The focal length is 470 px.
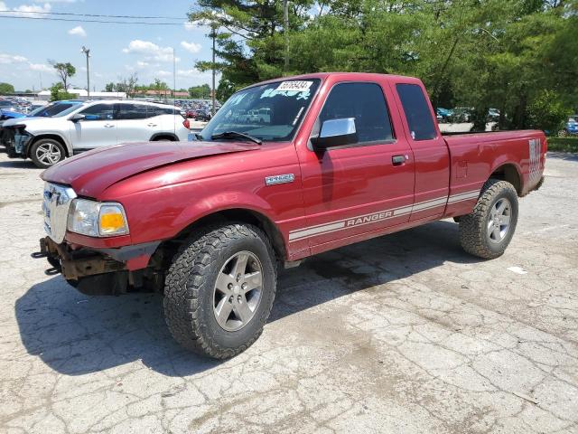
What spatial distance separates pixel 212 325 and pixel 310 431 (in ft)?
2.98

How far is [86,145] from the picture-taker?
11891 millimetres

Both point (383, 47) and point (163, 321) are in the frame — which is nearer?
point (163, 321)

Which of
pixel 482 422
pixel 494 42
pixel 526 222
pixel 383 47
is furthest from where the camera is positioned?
pixel 494 42

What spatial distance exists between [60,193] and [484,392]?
2.89 metres

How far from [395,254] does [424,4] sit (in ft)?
68.1

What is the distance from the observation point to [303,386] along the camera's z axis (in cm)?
286

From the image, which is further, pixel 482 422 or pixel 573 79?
pixel 573 79

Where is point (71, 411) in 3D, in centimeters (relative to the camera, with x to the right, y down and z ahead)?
(-121, 109, 261)

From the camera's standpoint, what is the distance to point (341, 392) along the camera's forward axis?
280 centimetres

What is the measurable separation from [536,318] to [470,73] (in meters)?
22.7

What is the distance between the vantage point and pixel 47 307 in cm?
396

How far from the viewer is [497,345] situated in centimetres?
336

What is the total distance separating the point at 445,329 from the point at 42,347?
2.97 meters

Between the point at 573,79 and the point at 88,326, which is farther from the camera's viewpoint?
the point at 573,79

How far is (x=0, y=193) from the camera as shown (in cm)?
859

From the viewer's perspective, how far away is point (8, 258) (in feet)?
16.8

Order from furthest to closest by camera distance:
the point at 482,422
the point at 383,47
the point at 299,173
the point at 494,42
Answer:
1. the point at 494,42
2. the point at 383,47
3. the point at 299,173
4. the point at 482,422

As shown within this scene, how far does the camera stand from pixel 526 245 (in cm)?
594

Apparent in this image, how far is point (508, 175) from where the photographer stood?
562 centimetres

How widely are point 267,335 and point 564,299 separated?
2733 millimetres

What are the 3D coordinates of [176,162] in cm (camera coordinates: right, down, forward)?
(-70, -34, 292)

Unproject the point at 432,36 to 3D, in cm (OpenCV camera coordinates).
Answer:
(649, -816, 2119)
